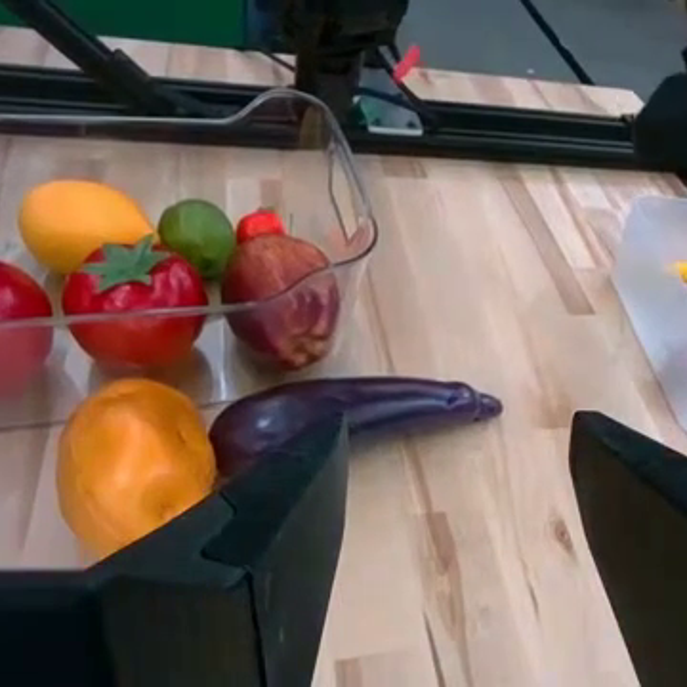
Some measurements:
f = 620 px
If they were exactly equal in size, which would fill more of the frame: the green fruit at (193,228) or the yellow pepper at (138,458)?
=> the yellow pepper
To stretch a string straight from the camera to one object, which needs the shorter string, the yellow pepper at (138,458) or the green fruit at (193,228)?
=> the yellow pepper
